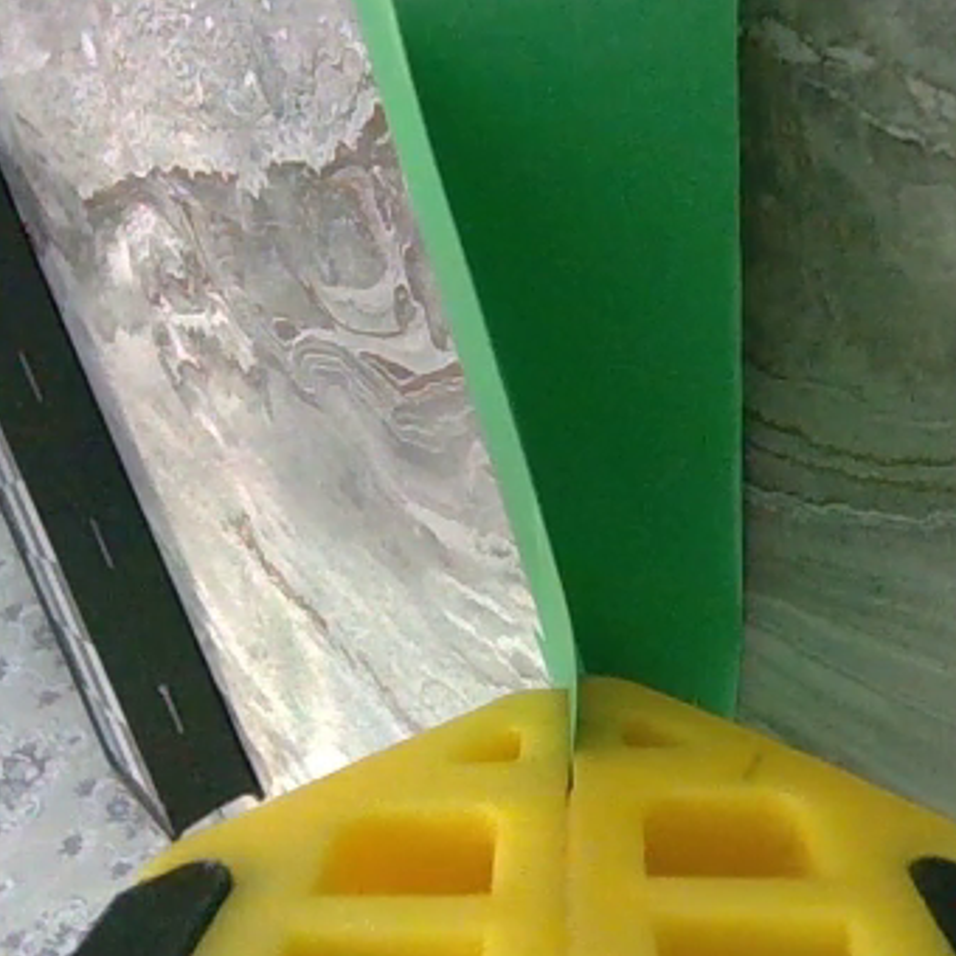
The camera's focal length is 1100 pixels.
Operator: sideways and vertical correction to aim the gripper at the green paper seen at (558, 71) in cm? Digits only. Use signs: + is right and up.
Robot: -0.1, 5.0
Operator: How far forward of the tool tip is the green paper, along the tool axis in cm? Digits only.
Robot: 3.1
